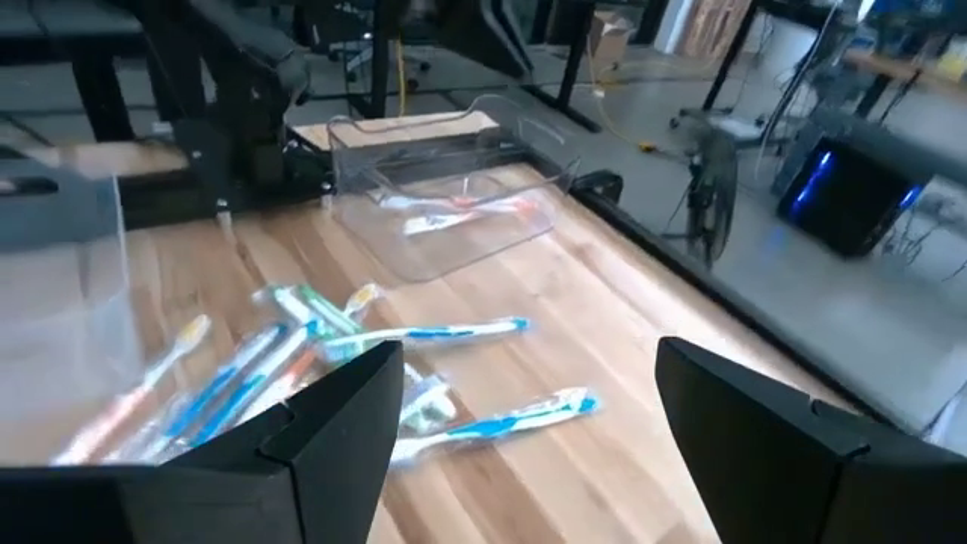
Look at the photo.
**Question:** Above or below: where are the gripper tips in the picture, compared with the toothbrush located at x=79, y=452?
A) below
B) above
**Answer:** B

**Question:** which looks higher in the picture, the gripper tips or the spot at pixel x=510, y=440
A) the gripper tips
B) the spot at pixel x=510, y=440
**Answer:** A

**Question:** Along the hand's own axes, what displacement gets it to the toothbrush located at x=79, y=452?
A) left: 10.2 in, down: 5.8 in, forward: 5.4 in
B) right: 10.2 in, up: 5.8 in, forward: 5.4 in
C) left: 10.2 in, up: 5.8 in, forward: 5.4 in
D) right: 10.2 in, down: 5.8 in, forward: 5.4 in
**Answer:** A

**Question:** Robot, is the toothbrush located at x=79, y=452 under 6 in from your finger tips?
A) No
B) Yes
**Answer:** A

